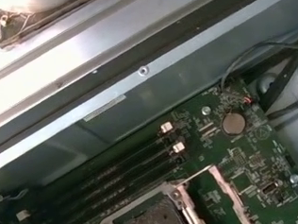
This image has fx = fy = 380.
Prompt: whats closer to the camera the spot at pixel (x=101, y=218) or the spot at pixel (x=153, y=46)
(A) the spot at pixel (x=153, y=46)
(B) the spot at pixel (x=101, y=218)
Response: (A) the spot at pixel (x=153, y=46)

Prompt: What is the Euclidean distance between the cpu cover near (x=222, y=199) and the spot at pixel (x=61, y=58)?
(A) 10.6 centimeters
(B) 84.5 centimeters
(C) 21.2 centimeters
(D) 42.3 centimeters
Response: (C) 21.2 centimeters

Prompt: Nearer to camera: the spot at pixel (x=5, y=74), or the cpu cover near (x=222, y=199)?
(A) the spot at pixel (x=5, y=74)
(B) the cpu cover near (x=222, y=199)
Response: (B) the cpu cover near (x=222, y=199)

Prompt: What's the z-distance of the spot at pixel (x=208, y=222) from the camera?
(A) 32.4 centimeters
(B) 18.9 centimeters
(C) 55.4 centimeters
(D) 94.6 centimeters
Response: (A) 32.4 centimeters

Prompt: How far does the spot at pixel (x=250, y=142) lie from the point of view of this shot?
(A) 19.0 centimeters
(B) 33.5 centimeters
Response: (B) 33.5 centimeters

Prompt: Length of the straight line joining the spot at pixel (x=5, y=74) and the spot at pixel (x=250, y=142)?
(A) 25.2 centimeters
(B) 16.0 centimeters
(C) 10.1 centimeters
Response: (A) 25.2 centimeters

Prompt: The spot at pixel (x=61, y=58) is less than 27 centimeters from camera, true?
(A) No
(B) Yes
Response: (A) No

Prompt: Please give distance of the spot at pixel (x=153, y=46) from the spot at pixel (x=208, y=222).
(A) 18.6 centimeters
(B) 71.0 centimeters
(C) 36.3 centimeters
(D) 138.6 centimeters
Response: (A) 18.6 centimeters

